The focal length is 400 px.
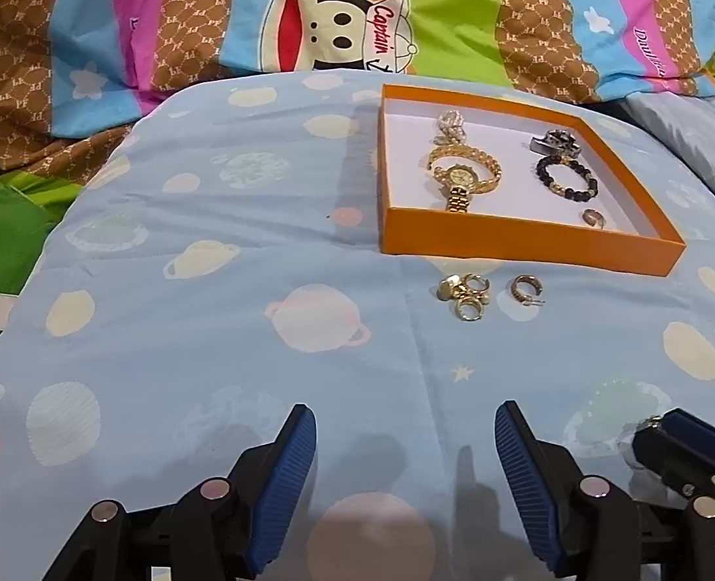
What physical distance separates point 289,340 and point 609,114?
0.604 m

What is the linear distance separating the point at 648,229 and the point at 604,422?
17.4 centimetres

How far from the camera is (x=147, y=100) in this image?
488 millimetres

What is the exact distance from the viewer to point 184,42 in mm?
441

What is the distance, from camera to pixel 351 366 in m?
0.177

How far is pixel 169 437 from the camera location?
0.488ft

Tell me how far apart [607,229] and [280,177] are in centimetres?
24.4

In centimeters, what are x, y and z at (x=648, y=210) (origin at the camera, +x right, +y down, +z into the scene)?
(21.9, -6.4, 24.4)

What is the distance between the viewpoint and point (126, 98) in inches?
18.53

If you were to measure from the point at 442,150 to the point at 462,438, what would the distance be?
0.229 meters

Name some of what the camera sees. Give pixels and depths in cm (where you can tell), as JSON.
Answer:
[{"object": "watch", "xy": [461, 178], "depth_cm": 25.6}, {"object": "tray", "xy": [524, 249], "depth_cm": 21.5}, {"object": "bracelet", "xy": [566, 178]}]

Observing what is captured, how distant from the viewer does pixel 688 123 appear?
0.402m

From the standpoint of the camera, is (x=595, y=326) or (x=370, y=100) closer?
(x=595, y=326)

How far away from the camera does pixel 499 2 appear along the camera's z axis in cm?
45.2

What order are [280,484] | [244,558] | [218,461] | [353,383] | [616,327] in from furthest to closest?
[616,327], [353,383], [218,461], [280,484], [244,558]

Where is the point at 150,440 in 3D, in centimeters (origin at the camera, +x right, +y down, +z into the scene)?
(-9.0, 6.2, 14.7)

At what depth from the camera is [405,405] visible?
16.4cm

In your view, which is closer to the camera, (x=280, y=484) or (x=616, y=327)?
(x=280, y=484)
